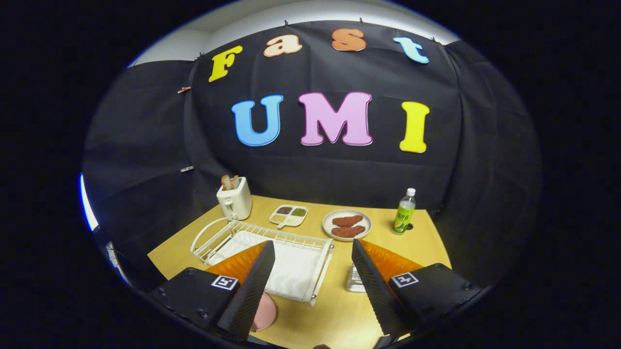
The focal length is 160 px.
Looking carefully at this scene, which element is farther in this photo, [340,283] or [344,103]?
[344,103]

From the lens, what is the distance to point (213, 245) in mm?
478

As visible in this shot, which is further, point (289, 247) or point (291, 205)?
point (291, 205)

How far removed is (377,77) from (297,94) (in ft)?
1.37

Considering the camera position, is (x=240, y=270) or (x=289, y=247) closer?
(x=240, y=270)

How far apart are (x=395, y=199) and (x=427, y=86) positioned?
2.487 ft

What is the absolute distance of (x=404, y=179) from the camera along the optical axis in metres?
0.75

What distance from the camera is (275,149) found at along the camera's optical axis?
824 millimetres

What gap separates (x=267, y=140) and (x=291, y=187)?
32.9cm

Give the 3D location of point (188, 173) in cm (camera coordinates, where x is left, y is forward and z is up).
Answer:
(91.0, 89.2, 5.8)

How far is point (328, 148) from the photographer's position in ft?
2.52

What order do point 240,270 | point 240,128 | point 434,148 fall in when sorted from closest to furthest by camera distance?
point 240,270
point 434,148
point 240,128

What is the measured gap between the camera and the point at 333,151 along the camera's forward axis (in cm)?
77.0

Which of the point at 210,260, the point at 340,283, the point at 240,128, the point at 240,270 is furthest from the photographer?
the point at 240,128

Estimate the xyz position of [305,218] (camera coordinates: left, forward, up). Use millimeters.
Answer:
(35, 679, -192)

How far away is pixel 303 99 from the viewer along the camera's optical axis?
2.255ft

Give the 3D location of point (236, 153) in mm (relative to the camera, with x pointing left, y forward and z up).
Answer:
(470, 883, 189)

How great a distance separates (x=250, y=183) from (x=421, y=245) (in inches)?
38.61

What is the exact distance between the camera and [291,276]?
374 millimetres

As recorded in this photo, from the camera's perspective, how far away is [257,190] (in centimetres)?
95.9

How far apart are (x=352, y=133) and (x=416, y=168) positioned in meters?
0.40

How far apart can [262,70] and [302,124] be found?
467 mm

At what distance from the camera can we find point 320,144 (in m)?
0.77
